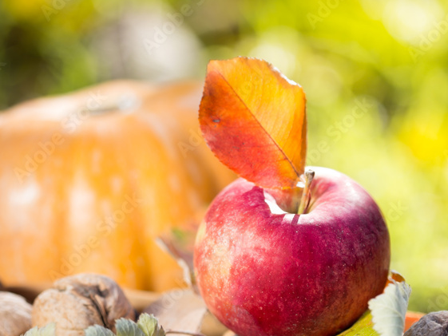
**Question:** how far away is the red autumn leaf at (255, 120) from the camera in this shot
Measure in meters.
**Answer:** 0.359 meters

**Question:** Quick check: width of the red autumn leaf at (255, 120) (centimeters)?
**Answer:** 3.9 centimeters

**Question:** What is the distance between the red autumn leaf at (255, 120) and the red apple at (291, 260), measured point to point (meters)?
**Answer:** 0.053 meters

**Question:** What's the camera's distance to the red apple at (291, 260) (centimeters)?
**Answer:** 35.1 centimeters

